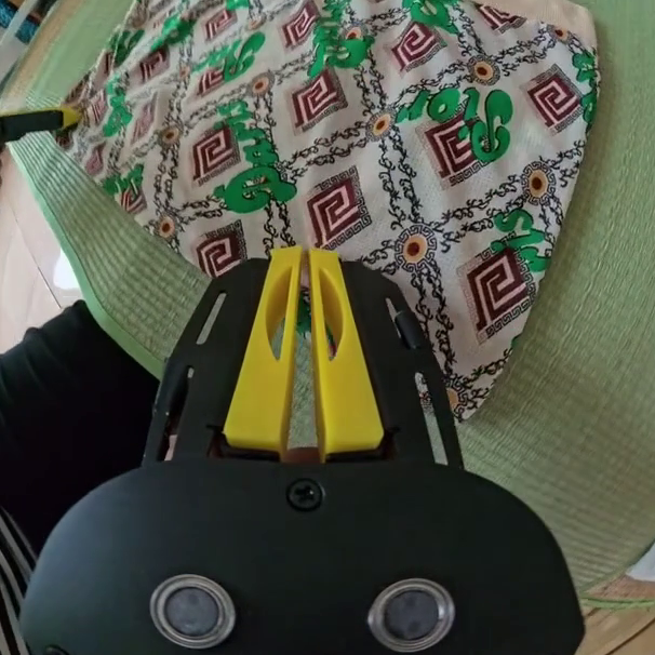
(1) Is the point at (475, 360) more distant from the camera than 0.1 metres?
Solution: Yes.
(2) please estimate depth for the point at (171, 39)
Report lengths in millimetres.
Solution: 225 millimetres.
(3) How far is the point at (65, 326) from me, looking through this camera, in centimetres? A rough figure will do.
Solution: 24 centimetres.
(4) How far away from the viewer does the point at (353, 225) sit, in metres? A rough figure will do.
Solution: 0.19 metres.
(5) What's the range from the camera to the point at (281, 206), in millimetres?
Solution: 203 millimetres.
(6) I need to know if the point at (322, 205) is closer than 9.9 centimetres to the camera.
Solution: No.
